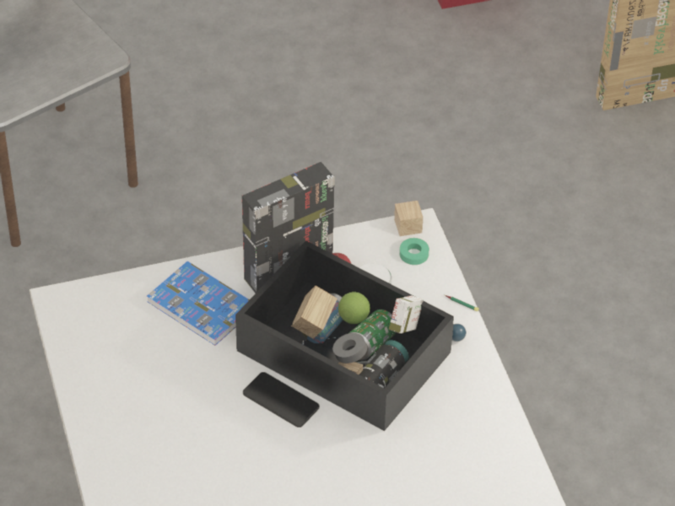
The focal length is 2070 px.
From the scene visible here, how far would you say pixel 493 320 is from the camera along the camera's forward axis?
17.871ft

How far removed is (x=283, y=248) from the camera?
4.483 metres

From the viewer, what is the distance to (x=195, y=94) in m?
6.015

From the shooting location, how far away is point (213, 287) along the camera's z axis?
4530 millimetres

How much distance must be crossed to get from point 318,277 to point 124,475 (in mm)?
645

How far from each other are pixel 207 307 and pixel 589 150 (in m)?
1.763

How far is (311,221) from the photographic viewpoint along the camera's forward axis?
447.5 centimetres

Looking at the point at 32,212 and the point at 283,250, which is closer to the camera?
the point at 283,250

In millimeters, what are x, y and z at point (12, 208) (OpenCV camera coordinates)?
(-864, -118, 5488)

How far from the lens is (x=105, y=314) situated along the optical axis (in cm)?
449.7

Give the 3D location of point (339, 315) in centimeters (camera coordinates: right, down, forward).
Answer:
(0.5, 13.5, 442.7)

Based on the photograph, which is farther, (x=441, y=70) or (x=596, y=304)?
(x=441, y=70)

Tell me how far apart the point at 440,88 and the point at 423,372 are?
185.9 cm

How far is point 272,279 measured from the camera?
4413mm

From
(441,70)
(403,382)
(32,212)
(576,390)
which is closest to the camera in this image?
(403,382)

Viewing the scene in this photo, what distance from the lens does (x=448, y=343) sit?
14.429 feet

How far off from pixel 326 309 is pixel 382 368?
0.564 feet

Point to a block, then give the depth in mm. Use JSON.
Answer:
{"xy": [314, 312], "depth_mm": 4336}
